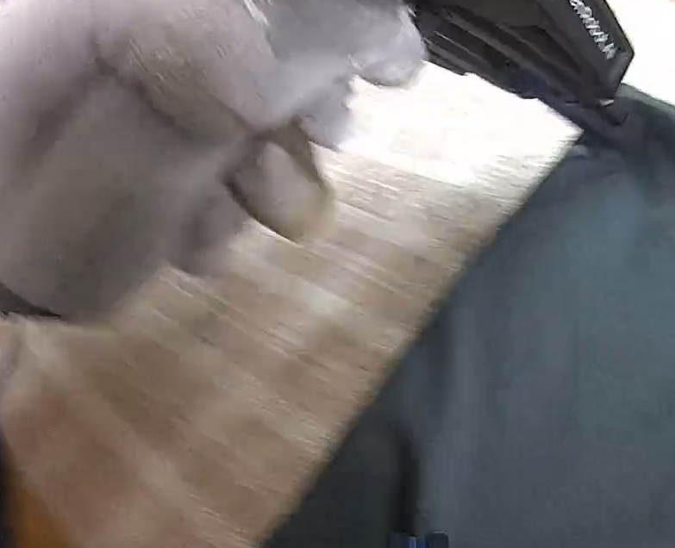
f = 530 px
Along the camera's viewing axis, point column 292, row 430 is 0.138 m out.
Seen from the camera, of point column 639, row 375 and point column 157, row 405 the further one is point column 157, row 405.
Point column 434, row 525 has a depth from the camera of 0.110 m.
